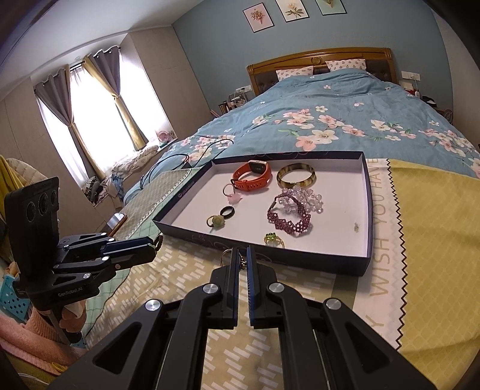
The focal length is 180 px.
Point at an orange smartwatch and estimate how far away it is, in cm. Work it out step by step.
Pixel: (259, 167)
Edges: (231, 178), (271, 172)
Size in the image = √((271 - 231)² + (178 - 172)²) = 40 px
Physical size ≈ 7.1 cm
Distance from the camera = focal length × physical size / size in the image = 180 × 7.1 / 40 = 31.9 cm
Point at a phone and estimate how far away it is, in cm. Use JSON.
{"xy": [119, 218], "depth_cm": 39.6}
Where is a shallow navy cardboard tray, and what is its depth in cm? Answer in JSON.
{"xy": [354, 265], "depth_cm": 13.0}
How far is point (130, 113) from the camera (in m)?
1.96
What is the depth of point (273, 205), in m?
0.24
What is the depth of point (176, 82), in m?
2.12
